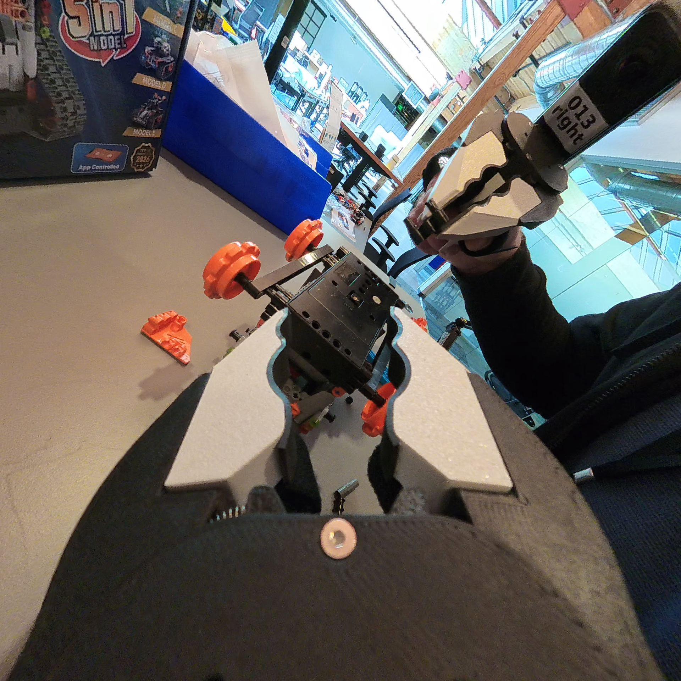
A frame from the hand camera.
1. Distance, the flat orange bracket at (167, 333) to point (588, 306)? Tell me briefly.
About 431.6 cm.
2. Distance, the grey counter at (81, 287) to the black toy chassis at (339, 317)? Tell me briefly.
About 17.8 cm.
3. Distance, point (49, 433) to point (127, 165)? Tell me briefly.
About 26.6 cm.
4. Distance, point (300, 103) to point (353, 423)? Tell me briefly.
About 607.4 cm.
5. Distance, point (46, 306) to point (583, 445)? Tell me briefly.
About 44.1 cm.
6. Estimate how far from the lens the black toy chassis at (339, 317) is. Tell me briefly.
The depth is 17.9 cm.
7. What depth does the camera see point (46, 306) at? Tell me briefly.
Its depth is about 17.4 cm.
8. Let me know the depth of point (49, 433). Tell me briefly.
Depth: 14.1 cm.
